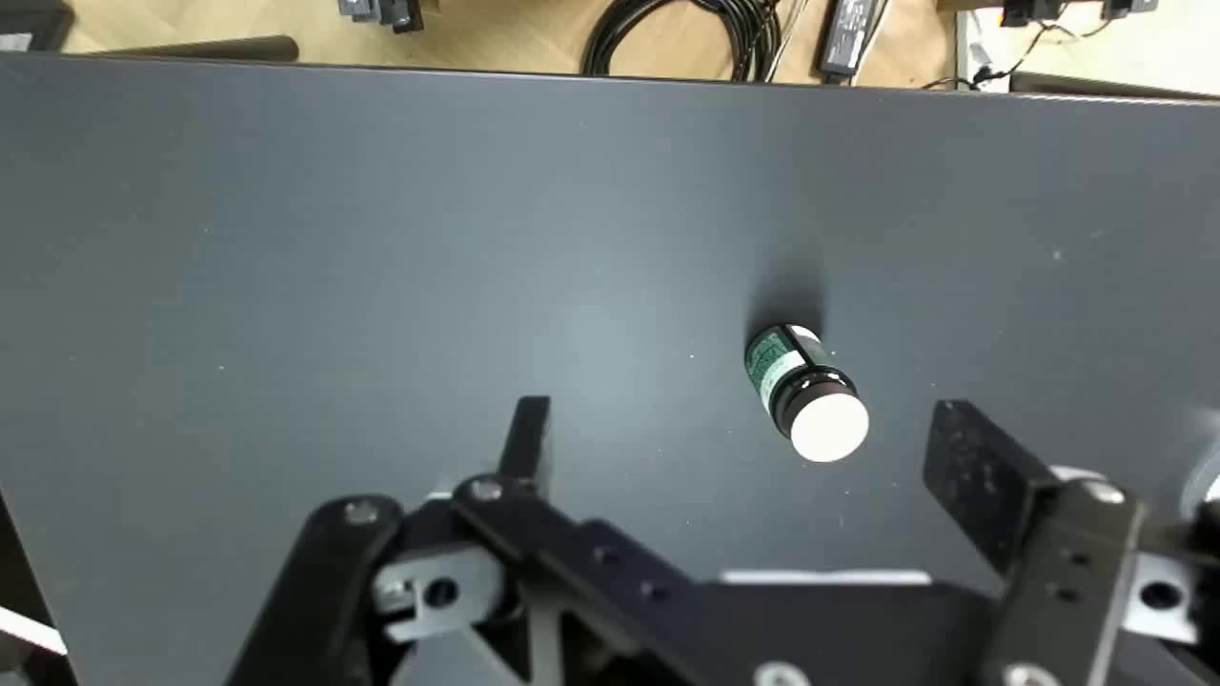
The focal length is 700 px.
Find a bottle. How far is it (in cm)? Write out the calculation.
Pixel: (796, 375)
Edges: (771, 419), (837, 368)
Span in the image = sqrt((837 - 771)**2 + (419 - 368)**2) = 83 px
Physical span ~ 5.9 cm
Depth = focal length * physical span / span in the image = 700 * 5.9 / 83 = 49.8 cm
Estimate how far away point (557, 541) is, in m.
0.095
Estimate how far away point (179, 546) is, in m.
0.631
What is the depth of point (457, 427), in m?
0.599
